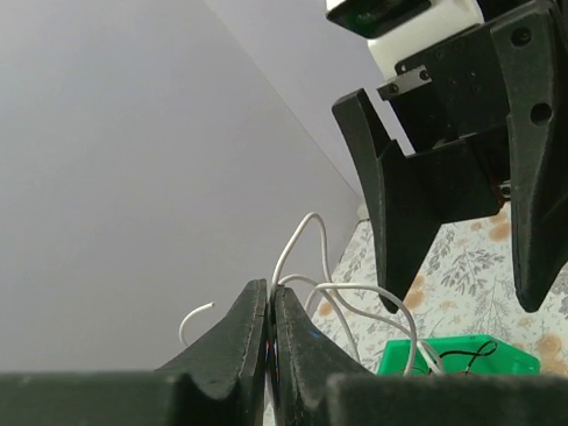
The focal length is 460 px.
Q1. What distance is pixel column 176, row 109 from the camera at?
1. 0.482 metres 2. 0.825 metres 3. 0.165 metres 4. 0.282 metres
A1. 2

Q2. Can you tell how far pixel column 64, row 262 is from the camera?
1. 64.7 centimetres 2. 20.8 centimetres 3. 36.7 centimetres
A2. 1

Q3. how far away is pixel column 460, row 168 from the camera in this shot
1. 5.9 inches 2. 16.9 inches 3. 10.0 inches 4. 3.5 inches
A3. 3

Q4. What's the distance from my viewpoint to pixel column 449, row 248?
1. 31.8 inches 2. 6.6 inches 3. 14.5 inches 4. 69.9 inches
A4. 1

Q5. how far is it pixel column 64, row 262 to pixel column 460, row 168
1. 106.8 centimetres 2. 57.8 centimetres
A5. 2

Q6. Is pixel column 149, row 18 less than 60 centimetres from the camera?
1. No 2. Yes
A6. 1

